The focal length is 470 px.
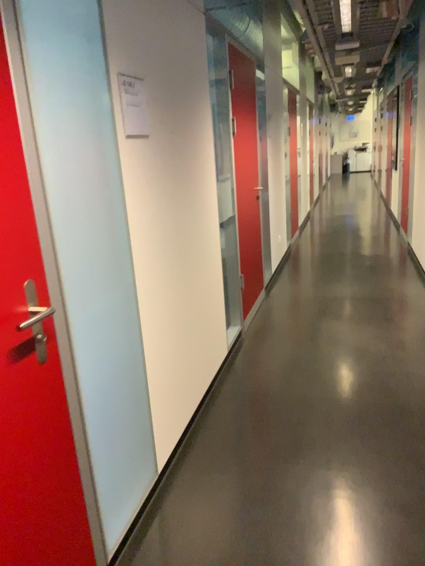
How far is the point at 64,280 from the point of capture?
4.50ft

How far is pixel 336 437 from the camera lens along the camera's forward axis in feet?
7.65

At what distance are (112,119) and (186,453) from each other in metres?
1.56

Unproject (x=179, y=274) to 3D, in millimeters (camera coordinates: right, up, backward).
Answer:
(-158, 13, -2324)

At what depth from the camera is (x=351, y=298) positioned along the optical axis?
4.38 m

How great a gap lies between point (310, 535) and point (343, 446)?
1.90 feet

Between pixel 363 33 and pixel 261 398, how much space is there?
344cm

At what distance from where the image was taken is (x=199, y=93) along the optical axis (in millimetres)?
2572

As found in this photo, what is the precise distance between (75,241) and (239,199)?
97.1 inches

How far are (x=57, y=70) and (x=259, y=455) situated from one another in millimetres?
1815

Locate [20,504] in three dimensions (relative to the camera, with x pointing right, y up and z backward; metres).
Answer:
(-0.49, -0.58, -1.21)

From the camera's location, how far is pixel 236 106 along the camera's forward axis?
3713 millimetres

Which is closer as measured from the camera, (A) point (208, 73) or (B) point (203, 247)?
(B) point (203, 247)

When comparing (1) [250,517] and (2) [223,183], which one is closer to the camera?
(1) [250,517]

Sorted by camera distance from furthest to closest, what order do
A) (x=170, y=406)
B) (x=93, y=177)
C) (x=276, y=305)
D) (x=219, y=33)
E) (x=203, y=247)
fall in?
(x=276, y=305)
(x=219, y=33)
(x=203, y=247)
(x=170, y=406)
(x=93, y=177)

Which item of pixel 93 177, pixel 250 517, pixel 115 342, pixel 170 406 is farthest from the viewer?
pixel 170 406

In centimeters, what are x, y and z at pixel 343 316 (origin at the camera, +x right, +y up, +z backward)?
(110, -33, -396)

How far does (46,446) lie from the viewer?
1.30 metres

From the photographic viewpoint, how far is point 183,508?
1953mm

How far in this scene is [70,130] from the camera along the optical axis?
1408 mm

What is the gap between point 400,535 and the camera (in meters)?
1.74

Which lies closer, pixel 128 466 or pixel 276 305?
pixel 128 466

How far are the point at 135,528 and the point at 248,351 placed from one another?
171 cm
